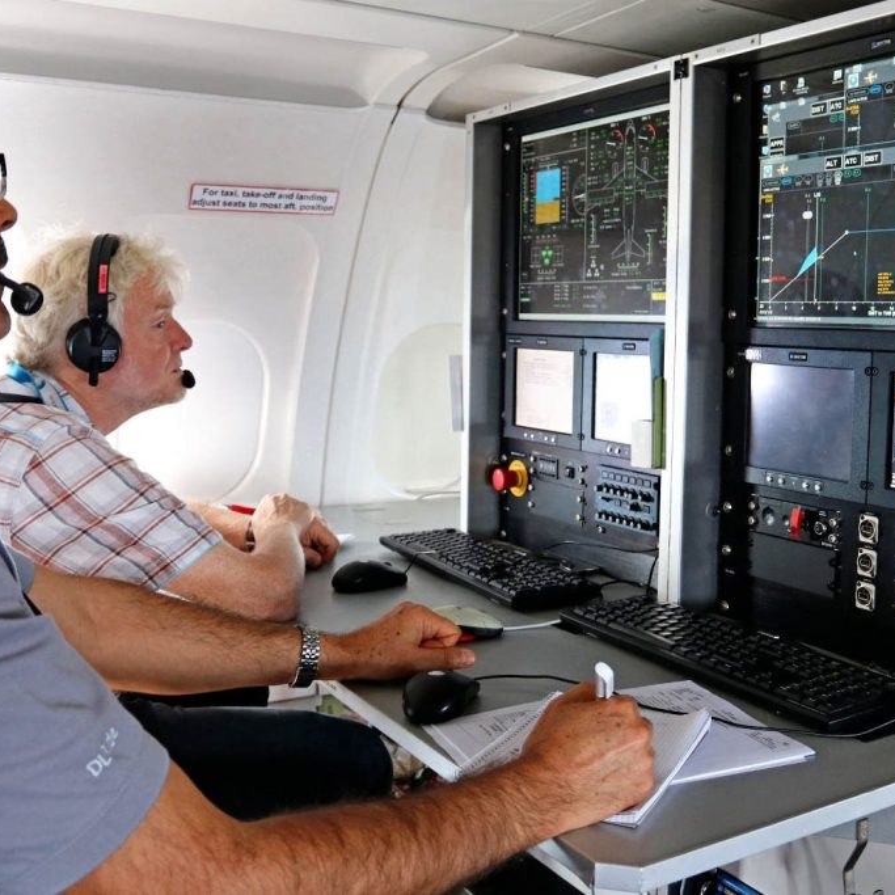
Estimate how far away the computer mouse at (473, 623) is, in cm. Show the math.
Opposite edges: (434, 609), (502, 635)
Physical span ≈ 13.4 cm
Span in the image = sqrt((502 - 434)^2 + (635 - 609)^2) = 73 px
Focal length ≈ 1130 px
Depth = focal length * physical span / span in the image = 1130 * 13.4 / 73 = 207.4 cm
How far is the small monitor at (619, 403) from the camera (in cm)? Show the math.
Opposite edges: (624, 353), (620, 444)
Physical span ≈ 19.8 cm
Span in the image = sqrt((624 - 620)^2 + (444 - 353)^2) = 91 px
Depth = focal length * physical span / span in the image = 1130 * 19.8 / 91 = 245.9 cm
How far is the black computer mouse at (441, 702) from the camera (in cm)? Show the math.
Opposite edges: (402, 698), (478, 698)
Physical span ≈ 11.4 cm
Span in the image = 478 - 402 = 76 px
Depth = focal length * physical span / span in the image = 1130 * 11.4 / 76 = 169.5 cm
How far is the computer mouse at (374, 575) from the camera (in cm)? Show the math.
Opposite edges: (331, 579), (408, 577)
Physical span ≈ 16.8 cm
Span in the image = sqrt((408 - 331)^2 + (579 - 577)^2) = 77 px
Depth = focal length * physical span / span in the image = 1130 * 16.8 / 77 = 246.5 cm
